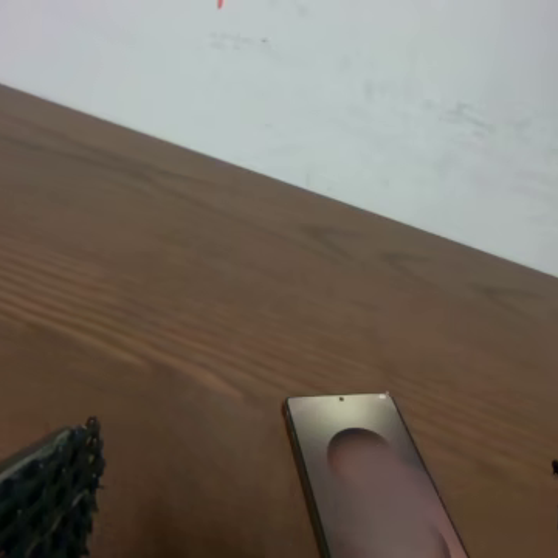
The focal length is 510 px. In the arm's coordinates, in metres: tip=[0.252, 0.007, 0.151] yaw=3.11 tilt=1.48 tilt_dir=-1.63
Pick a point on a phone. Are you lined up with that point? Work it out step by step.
Phone: at (363, 481)
Spot straight below the gripper: below the image
Error right in the image ~ 0.063 m
Error up in the image ~ 0.116 m
Image right, in the arm's axes = (cos(yaw), sin(yaw)) = (cos(3.11), sin(3.11)) = (-1.000, 0.032)
Image up, in the arm's axes = (-sin(yaw), cos(yaw)) = (-0.032, -1.000)
Move = error right * image right + error up * image up = 0.063 * (-1.000, 0.032) + 0.116 * (-0.032, -1.000) = (-0.067, -0.114) m
Target = tip + move = (0.252, 0.007) + (-0.067, -0.114) = (0.185, -0.107) m
Length of the move = sqrt((-0.067)**2 + (-0.114)**2) = 0.132 m
Lined up (within 0.02 m)? 0.132 >= 0.02, so no
